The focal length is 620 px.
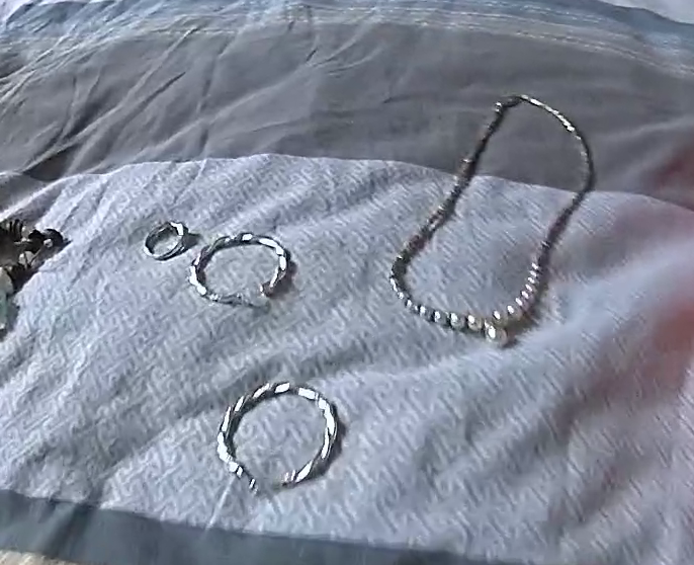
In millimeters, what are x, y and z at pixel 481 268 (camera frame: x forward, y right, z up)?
(247, 53, 7)

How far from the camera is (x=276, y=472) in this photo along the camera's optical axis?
191mm

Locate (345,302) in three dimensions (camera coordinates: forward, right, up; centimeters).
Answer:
(23.7, -0.1, -0.7)

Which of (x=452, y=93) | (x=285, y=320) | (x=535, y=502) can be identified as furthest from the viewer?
(x=452, y=93)

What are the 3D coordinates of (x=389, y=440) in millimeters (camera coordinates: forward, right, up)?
(196, 14, -50)

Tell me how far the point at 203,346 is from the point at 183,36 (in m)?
0.28

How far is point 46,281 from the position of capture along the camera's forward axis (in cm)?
25.6

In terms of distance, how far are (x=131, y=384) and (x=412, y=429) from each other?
0.10 metres

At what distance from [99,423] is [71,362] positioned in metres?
0.03

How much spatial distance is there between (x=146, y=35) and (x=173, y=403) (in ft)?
1.06

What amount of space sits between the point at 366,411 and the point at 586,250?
123 millimetres

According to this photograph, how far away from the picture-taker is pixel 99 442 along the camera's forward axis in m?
0.20

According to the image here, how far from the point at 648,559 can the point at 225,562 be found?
5.33 inches

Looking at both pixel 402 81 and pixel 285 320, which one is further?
pixel 402 81

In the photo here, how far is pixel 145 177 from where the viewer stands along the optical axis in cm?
30.0

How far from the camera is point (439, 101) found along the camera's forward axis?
32.8 centimetres

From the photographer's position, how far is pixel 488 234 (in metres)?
0.26

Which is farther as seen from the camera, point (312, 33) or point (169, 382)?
point (312, 33)

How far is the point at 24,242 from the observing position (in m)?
0.28

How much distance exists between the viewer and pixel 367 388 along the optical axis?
0.691 ft

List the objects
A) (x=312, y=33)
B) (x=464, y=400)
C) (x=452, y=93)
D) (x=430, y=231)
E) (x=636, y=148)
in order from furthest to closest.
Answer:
(x=312, y=33), (x=452, y=93), (x=636, y=148), (x=430, y=231), (x=464, y=400)

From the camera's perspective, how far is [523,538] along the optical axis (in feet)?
0.57
